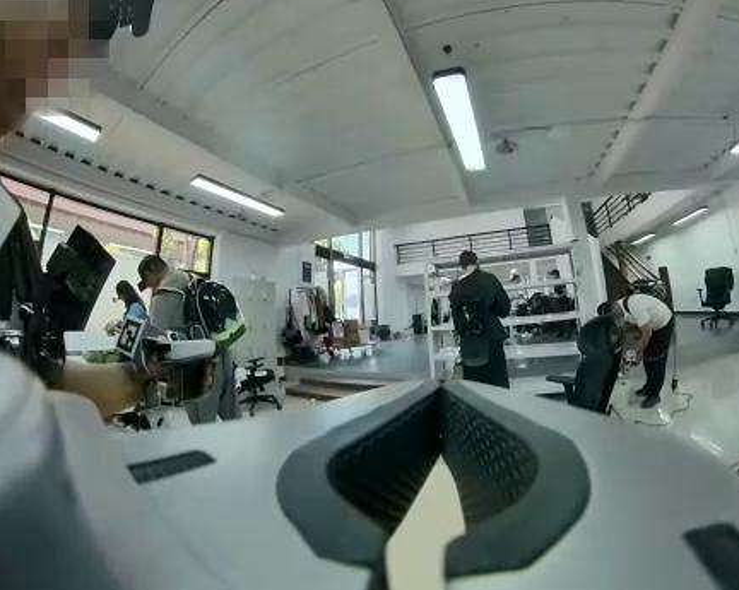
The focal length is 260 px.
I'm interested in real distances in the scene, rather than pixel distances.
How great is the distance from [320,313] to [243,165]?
360.2 cm

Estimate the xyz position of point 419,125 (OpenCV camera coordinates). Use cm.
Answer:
(37.3, -145.5, 189.8)

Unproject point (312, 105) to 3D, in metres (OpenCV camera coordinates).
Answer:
(-0.524, -1.430, 1.721)

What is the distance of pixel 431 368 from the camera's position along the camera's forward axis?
10.066 ft

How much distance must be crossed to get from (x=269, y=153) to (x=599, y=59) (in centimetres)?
297.1

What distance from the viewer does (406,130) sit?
6.533 ft

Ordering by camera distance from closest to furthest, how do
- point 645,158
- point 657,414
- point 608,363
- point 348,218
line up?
point 608,363
point 657,414
point 645,158
point 348,218

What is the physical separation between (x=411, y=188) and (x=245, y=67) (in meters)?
2.306

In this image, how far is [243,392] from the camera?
3.357 metres

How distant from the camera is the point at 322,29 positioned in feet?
3.510

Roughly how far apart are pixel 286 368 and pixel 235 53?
458.3 centimetres

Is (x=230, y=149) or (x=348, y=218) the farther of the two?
(x=348, y=218)

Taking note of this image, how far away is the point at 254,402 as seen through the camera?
11.123 ft

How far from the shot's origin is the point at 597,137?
5.275ft

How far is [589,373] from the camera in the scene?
2.470 feet

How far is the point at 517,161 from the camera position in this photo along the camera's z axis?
2288 mm

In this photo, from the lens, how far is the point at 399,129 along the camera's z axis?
6.485 ft

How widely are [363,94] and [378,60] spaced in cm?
33.7

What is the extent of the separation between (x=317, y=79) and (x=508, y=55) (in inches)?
52.33

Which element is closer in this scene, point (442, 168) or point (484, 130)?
point (484, 130)

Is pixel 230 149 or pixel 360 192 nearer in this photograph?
pixel 230 149

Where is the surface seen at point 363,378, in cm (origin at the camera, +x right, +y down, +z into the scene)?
(-11.7, 128.9, 403.8)

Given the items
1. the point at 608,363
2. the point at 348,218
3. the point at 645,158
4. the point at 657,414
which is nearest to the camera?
the point at 608,363
